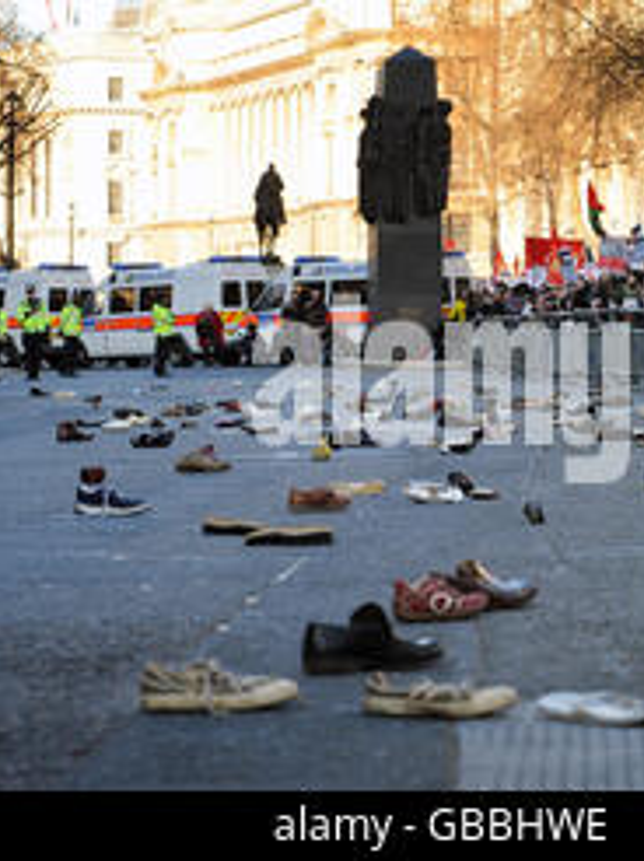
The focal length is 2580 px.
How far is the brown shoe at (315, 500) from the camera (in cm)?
1190.2
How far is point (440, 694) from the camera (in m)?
5.66
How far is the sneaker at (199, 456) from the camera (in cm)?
1517.6
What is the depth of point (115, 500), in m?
11.87
